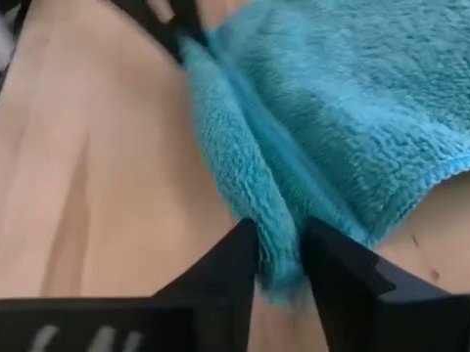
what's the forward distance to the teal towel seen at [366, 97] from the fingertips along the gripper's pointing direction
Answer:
That'd be 4.1 cm.
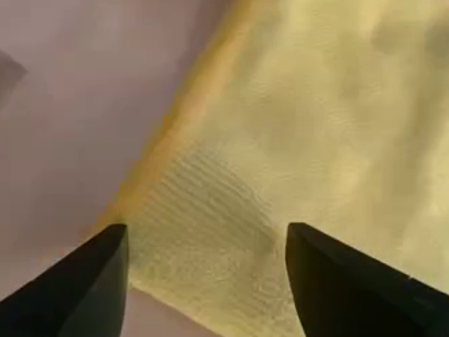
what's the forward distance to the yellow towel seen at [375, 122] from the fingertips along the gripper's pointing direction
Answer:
That'd be 4.1 cm.
